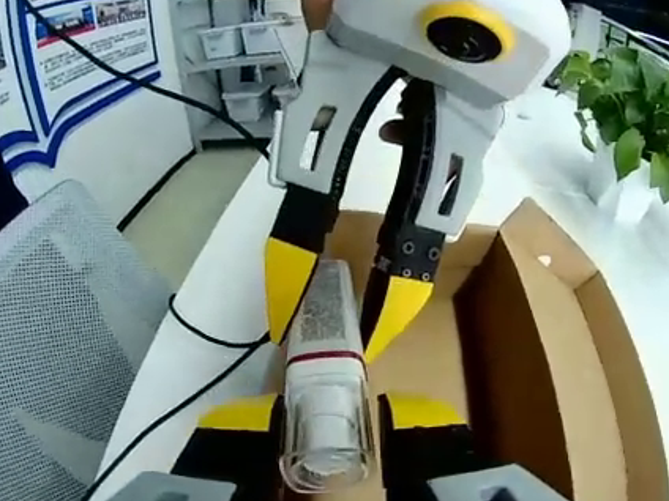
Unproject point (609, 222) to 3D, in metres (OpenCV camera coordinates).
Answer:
(0.467, -0.047, 0.419)

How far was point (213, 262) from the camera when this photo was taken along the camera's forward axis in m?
0.357

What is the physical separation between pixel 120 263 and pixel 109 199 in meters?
1.625

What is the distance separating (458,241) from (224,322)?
221 mm

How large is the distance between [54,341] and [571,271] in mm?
496

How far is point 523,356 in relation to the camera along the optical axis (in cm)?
18.8

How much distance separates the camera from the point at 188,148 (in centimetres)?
224.7

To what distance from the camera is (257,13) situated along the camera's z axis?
7.551 feet

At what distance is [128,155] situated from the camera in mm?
1596

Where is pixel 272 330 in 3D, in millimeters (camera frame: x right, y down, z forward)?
(-26, 33, 133)

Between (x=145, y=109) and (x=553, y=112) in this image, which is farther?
(x=145, y=109)

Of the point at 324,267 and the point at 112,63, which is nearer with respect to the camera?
the point at 324,267

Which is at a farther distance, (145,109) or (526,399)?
(145,109)

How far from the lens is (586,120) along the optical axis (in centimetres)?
46.7

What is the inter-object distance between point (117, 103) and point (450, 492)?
1985 mm

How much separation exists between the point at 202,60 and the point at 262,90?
0.523 m

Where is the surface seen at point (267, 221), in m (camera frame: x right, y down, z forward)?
(-0.085, -0.037, 0.414)

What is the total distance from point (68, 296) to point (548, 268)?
43.6 cm

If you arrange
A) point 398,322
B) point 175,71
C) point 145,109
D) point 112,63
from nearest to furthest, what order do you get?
point 398,322, point 112,63, point 145,109, point 175,71

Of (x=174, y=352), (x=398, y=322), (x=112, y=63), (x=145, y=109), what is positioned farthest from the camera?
(x=145, y=109)

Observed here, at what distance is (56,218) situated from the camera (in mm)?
216

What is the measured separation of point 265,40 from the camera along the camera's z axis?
6.260ft

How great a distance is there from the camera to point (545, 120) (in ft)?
2.653
